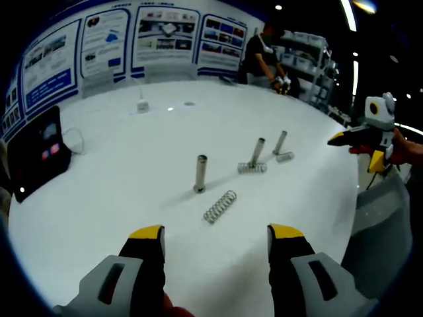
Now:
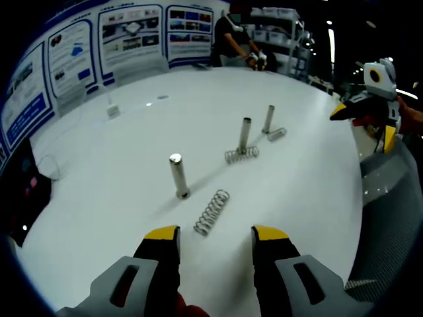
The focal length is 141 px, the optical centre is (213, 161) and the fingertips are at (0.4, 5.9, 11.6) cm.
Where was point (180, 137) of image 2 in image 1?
[202, 143]
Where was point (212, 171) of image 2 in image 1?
[225, 176]
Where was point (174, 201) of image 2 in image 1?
[190, 193]
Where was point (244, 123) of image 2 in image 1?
[258, 142]
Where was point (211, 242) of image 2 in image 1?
[215, 230]
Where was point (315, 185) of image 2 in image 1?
[310, 205]
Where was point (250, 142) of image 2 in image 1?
[260, 159]
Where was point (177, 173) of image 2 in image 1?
[200, 170]
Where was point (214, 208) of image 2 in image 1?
[223, 203]
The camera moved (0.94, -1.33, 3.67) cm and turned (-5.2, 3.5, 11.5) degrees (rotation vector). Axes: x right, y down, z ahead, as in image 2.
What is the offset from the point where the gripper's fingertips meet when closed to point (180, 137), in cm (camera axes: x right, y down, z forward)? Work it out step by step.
Same point in image 1: (202, 143)
Lens distortion: small
Corrected for the turn = (202, 143) rotated by (5.2, -3.5, -11.5) degrees = (188, 133)
Disparity in x = 188 - 180 = 8 px, too small to triangulate
Estimated depth ≈ 24.3 cm
Right of the camera ≈ -5.8 cm
Down from the camera ≈ -4.3 cm
From the fingertips = (right, down, depth) - fingertips = (-5.8, -4.3, 24.3) - (0.4, 5.9, 11.6) = (-6.2, -10.2, 12.7) cm
Between the fingers? no
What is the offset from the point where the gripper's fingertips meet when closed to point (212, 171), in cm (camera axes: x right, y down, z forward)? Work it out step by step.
Same point in image 1: (225, 176)
Lens distortion: small
Corrected for the turn = (225, 176) rotated by (5.2, -3.5, -11.5) degrees = (218, 161)
Disparity in y = 161 - 171 = -10 px
Pixels from centre = 161 - 161 = 0 px
Depth = (focal length × move down - pixels from centre × move ahead) / disparity = (141 × (-1.33) - 0 × 3.67) / (-10) = (-187.53 - 0) / (-10) = -187.53 / (-10) = 18.8 cm
Right of the camera = (x - centre x) × depth / focal length = (212 - 213) × 18.8 / 141 = -0.1 cm
Down from the camera = (y - centre y) × depth / focal length = (171 - 161) × 18.8 / 141 = 1.3 cm
From the fingertips = (right, down, depth) - fingertips = (-0.1, 1.3, 18.8) - (0.4, 5.9, 11.6) = (-0.5, -4.6, 7.2) cm
Between the fingers? no
